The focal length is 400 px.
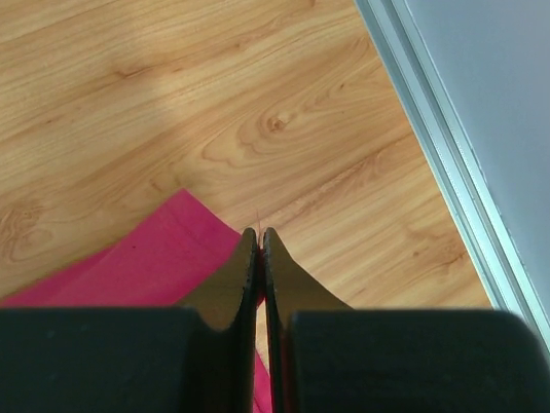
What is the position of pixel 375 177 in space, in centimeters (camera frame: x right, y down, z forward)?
(6.4, -1.9, 25.7)

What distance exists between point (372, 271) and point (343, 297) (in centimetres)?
2.5

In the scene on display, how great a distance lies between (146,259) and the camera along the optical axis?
0.222m

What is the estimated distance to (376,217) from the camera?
257 millimetres

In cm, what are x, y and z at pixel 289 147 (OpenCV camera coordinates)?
(0.9, -3.6, 24.4)

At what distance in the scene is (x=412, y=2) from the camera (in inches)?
12.04

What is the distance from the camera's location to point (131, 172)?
0.224 metres

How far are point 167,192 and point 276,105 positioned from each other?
0.084m

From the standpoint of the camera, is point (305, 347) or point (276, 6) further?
point (276, 6)

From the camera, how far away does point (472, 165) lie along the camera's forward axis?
324mm

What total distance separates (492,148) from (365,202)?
0.129 m

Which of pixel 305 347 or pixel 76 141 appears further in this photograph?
pixel 76 141

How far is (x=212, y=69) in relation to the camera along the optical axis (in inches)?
9.20

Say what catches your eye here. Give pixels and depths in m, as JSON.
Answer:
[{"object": "cloth", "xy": [147, 264], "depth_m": 0.222}, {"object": "metal rail", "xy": [434, 150], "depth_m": 0.297}]

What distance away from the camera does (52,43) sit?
21.4cm

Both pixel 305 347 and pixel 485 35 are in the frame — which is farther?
pixel 485 35

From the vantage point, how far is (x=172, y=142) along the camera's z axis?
0.229 m

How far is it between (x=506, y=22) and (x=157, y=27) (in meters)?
0.217
